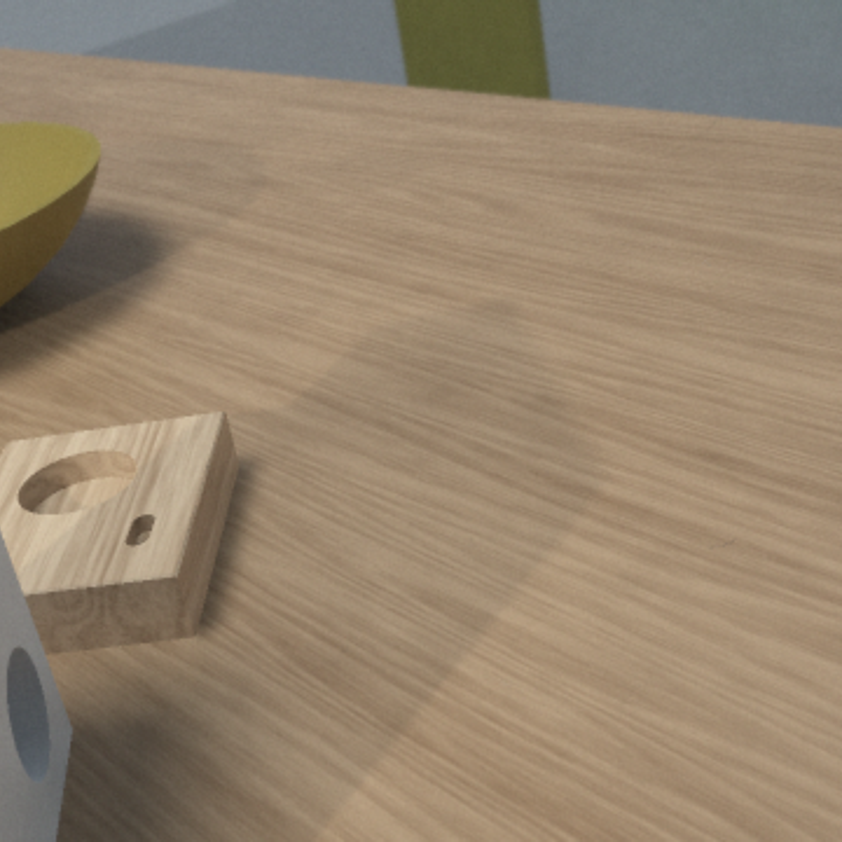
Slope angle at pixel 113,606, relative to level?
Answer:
90 degrees
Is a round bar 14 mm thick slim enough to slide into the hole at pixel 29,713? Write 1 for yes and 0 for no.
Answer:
1
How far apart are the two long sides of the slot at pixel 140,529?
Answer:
5 mm
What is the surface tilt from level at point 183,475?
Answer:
0 degrees
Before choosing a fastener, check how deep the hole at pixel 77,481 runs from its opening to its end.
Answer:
7 mm
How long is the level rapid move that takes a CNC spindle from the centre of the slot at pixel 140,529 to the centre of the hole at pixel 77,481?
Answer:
29 mm
